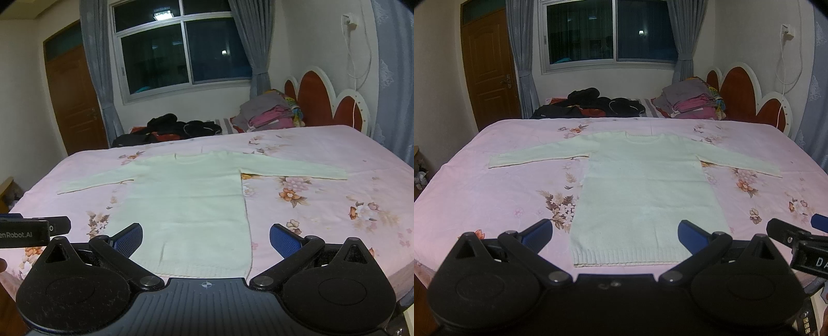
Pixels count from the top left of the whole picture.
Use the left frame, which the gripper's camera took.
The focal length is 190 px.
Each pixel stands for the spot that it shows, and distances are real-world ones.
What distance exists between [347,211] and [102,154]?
1.116m

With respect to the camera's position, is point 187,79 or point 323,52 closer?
point 323,52

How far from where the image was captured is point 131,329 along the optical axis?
3.5 centimetres

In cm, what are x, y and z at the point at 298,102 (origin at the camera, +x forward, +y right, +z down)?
(174.4, 96.0, -79.9)

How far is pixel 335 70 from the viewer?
1.095 m

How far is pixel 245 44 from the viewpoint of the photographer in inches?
70.71

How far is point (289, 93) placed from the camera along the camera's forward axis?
6.383ft

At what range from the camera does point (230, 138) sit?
0.921 metres

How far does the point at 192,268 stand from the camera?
34.8 centimetres

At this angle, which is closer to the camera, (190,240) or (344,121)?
(190,240)

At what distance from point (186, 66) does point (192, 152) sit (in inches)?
69.91

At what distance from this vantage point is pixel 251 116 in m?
1.766

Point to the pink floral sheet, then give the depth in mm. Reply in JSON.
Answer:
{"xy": [324, 207], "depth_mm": 440}

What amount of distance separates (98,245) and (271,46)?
254.3 cm

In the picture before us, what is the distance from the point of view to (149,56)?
196.7cm

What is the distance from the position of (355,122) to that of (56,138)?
362.6 cm

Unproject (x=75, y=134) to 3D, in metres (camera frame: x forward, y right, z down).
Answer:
(2.328, -1.946, -0.650)

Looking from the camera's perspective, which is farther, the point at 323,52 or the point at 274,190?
the point at 323,52
